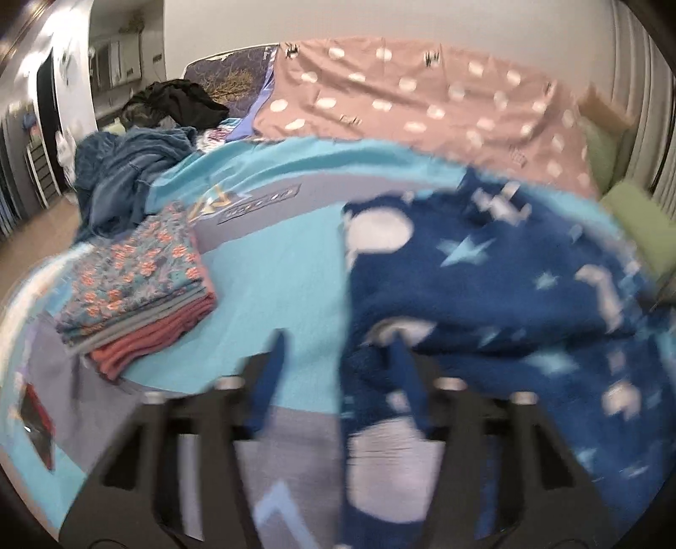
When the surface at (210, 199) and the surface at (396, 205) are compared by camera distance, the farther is the surface at (210, 199).
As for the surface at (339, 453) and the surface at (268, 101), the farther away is the surface at (268, 101).
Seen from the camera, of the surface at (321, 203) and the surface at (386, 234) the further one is the surface at (321, 203).
